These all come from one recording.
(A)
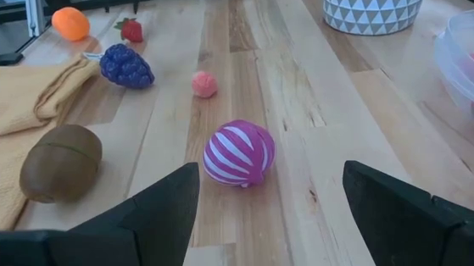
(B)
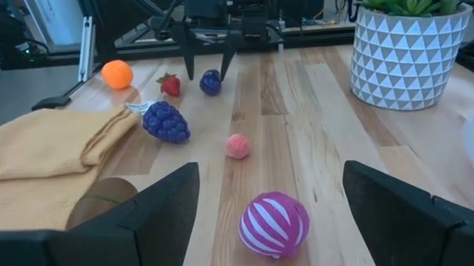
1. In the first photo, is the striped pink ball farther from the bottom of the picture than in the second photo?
yes
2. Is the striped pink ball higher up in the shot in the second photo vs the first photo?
no
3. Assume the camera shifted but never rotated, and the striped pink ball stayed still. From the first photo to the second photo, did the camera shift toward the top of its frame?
yes
